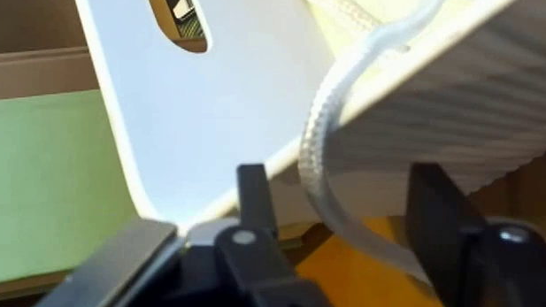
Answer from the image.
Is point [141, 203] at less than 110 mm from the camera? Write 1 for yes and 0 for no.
0
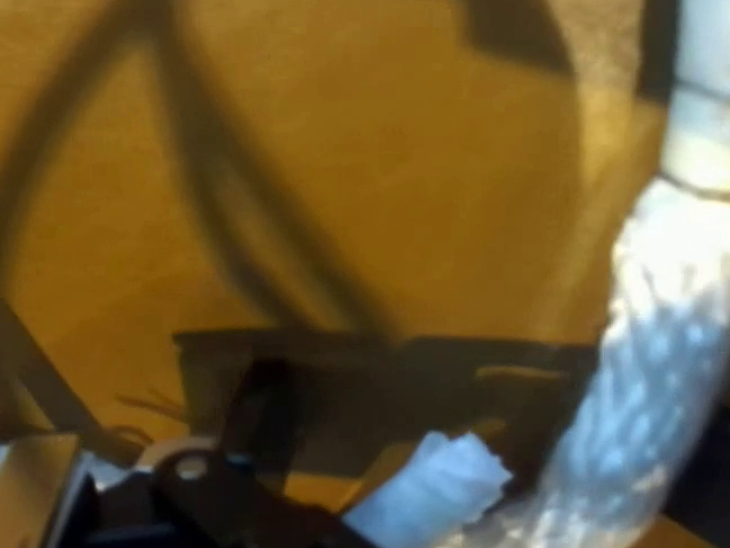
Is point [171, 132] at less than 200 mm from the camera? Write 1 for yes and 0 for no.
1
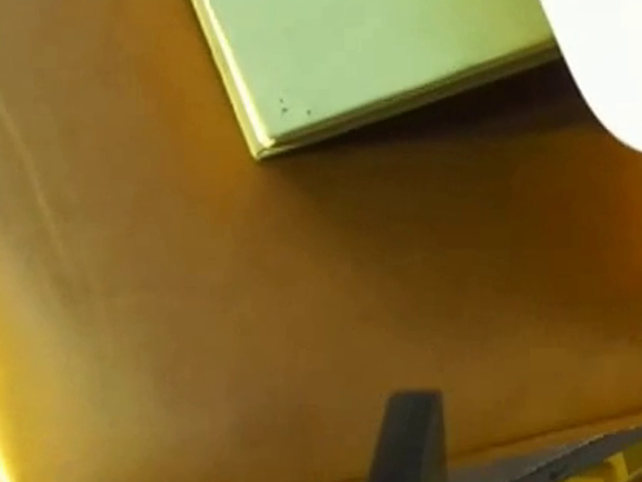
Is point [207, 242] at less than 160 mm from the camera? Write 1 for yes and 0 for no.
0
